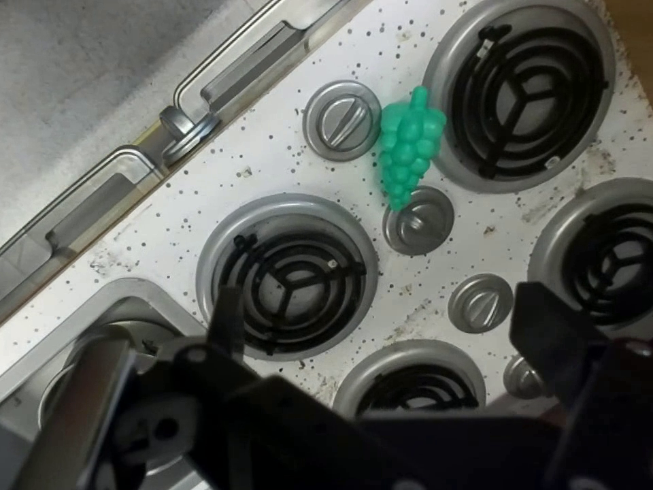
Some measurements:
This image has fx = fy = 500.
- Please report the distance between the lens and the grapes seen at (x=411, y=139).
- ~318 mm.
- Depth difference? the pot seen at (x=144, y=329) vs. the spot at pixel (x=398, y=60).
- ~56 mm.
- Camera distance of the spot at pixel (x=147, y=448)?
- ~97 mm.
- distance camera the spot at pixel (x=67, y=177)
- ~872 mm.
- How far does the spot at pixel (x=223, y=144) lie from the point of view of this shot?
- ~329 mm.
- Does the gap between the lens and the spot at pixel (x=81, y=459) exceed 100 mm? (yes/no)
- No.
- Figure out whether the spot at pixel (x=635, y=67) or the spot at pixel (x=523, y=425) is nearer the camera.
- The spot at pixel (x=523, y=425).
